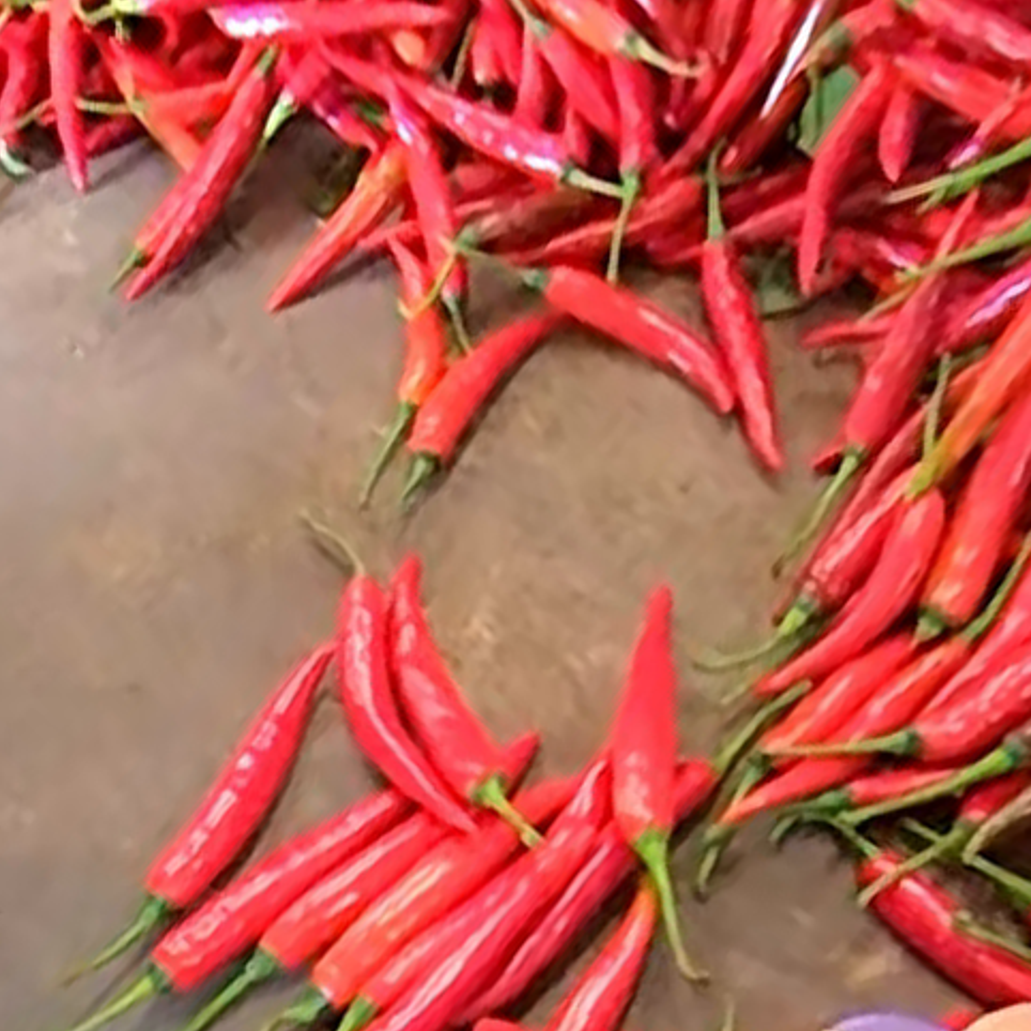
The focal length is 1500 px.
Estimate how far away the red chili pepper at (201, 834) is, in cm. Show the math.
Edge pixels: (329, 643), (95, 972)
Real span ≈ 14.0 cm
Span in pixels = sqrt((329 - 95)^2 + (972 - 643)^2) = 404 px
Distance from the camera = focal length * real span / span in pixels = 1500 * 14.0 / 404 = 52.0 cm
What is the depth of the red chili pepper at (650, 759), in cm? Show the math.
Edge pixels: (657, 585), (690, 980)
Real span ≈ 13.4 cm
Span in pixels = sqrt((690 - 657)^2 + (980 - 585)^2) = 396 px
Distance from the camera = focal length * real span / span in pixels = 1500 * 13.4 / 396 = 50.8 cm
